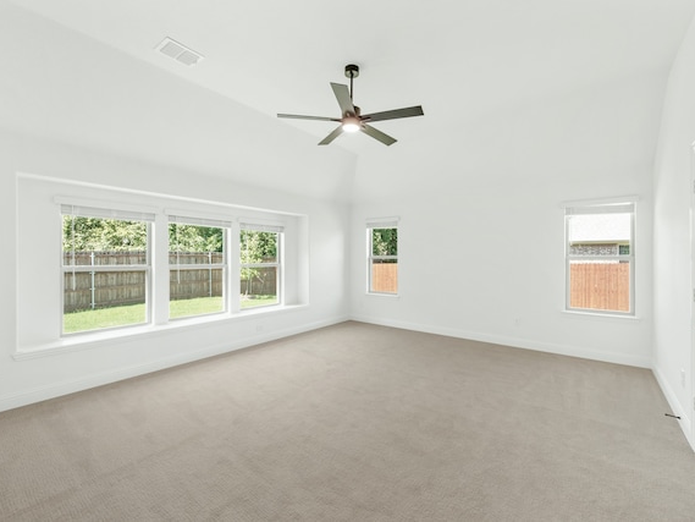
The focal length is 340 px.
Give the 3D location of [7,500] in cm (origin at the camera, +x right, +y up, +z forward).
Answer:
(-192, -136, 196)

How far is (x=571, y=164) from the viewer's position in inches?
174

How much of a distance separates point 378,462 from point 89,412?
8.55 ft

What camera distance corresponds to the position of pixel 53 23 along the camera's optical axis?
2.57m

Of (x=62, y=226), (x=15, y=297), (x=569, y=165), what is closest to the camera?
(x=15, y=297)

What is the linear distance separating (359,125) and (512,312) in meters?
3.77

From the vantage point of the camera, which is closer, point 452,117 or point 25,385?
point 25,385

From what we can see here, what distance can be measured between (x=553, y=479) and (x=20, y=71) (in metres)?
4.86

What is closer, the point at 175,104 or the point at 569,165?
the point at 175,104

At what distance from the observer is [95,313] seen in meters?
4.01

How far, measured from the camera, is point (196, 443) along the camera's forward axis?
2538 millimetres

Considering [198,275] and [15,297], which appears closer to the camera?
[15,297]

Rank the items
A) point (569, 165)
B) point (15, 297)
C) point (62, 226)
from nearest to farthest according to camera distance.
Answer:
point (15, 297) < point (62, 226) < point (569, 165)

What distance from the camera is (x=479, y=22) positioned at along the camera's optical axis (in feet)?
8.13

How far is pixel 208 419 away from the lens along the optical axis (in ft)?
9.49

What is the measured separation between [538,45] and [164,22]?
9.68 feet

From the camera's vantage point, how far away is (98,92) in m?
3.10

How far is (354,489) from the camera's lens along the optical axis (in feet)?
6.60

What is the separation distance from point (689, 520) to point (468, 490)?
1.10 meters

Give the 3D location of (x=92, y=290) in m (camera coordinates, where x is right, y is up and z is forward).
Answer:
(-2.94, -0.34, 3.96)

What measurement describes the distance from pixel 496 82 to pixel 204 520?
165 inches

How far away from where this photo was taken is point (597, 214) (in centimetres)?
448

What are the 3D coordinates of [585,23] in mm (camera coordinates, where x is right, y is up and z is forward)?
(1797, 1785, 2495)
